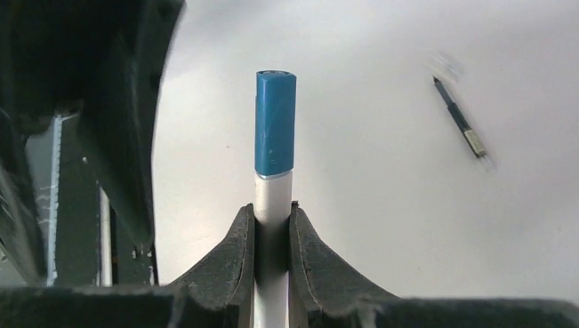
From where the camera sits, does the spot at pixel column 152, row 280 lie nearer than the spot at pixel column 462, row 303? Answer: no
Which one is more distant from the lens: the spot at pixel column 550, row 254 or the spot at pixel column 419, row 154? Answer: the spot at pixel column 419, row 154
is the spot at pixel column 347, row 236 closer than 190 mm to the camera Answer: no
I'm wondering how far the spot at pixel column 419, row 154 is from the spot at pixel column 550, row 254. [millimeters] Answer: 139 mm
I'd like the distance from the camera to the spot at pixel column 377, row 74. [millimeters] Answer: 443 mm
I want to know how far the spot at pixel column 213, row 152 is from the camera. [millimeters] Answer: 444 mm
